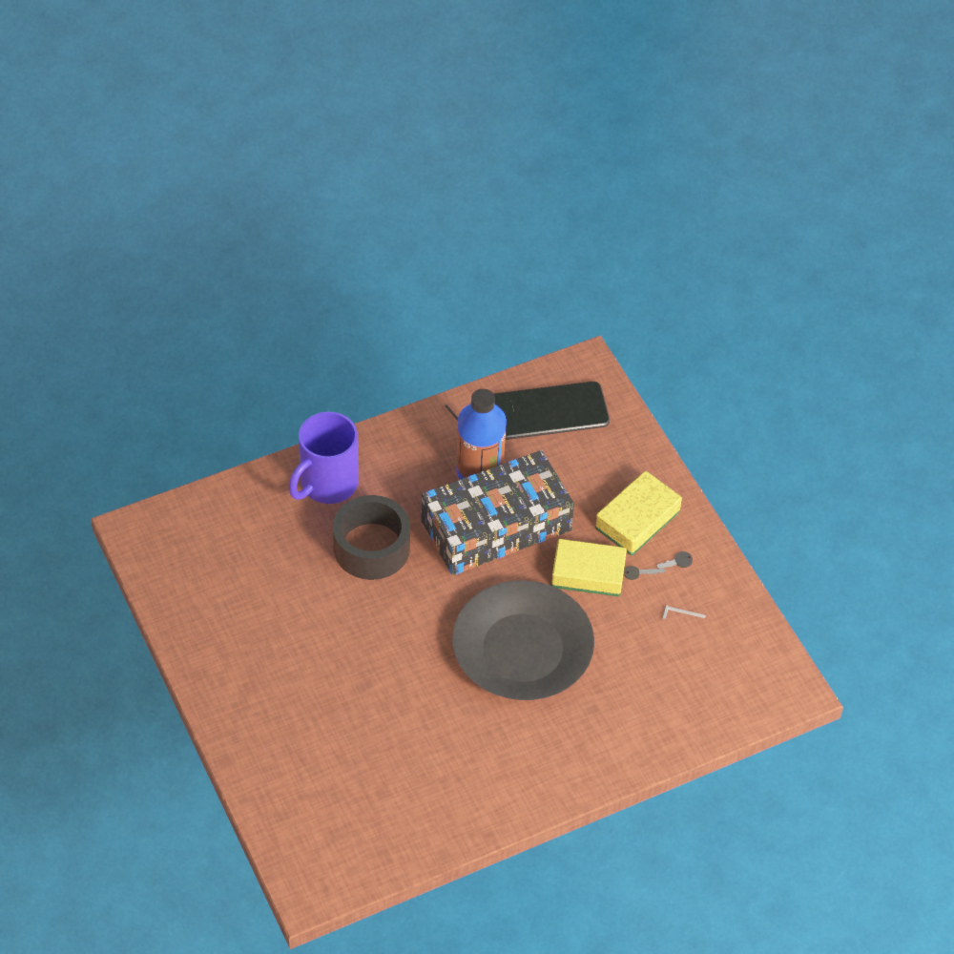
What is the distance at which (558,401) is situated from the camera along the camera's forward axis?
10.801ft

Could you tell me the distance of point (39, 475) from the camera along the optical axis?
13.504 feet

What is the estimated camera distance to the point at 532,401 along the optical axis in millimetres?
3291

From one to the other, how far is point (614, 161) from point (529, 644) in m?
1.713

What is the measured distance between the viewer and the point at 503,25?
4.782m

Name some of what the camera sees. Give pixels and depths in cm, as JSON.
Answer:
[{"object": "box", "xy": [497, 512], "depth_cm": 311.5}, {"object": "key", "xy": [635, 571], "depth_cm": 313.9}]

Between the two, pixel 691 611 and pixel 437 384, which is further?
pixel 437 384

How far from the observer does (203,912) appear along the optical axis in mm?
3652

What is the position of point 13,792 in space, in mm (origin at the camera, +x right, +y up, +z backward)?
(-706, -481, -3762)

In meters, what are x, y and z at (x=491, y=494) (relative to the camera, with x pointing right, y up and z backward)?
(0.019, -0.022, -3.132)

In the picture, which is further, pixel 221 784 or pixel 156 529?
pixel 156 529

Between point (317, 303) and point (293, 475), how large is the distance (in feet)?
4.164

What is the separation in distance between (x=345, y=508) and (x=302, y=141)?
160.6 cm

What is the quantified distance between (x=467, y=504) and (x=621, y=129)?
1.676 m

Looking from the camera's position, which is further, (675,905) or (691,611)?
(675,905)

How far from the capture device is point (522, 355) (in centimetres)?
429.6

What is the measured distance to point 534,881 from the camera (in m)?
3.696

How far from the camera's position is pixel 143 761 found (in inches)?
149.58
